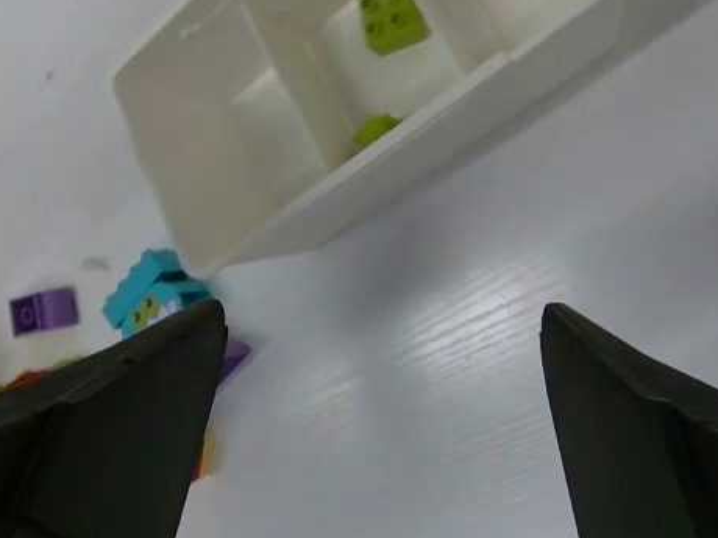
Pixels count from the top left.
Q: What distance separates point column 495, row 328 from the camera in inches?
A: 13.9
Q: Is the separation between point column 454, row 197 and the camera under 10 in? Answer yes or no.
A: no
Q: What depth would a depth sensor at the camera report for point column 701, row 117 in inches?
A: 11.7
